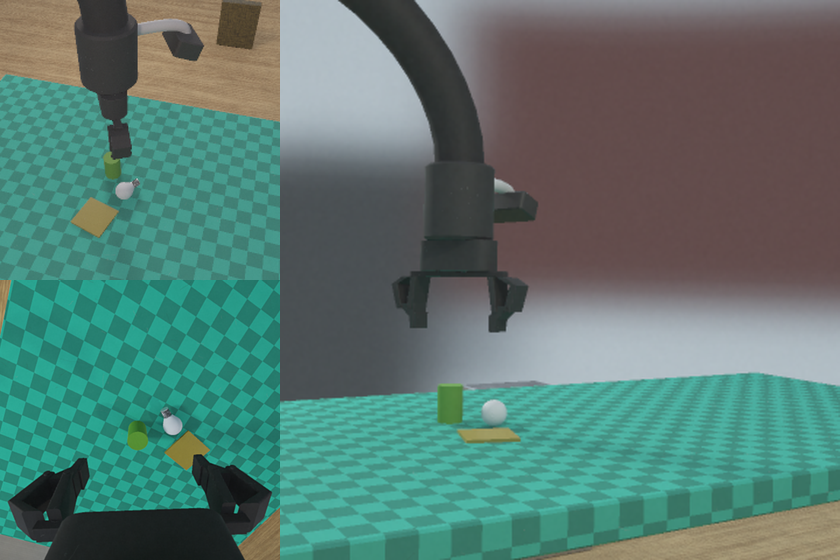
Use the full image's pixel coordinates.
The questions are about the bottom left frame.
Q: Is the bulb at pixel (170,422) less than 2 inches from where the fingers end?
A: Nope.
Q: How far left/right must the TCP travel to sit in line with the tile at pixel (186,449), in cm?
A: right: 7.4
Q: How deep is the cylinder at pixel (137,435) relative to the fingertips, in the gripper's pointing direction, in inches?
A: 2.3
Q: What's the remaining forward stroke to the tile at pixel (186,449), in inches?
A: 3.8
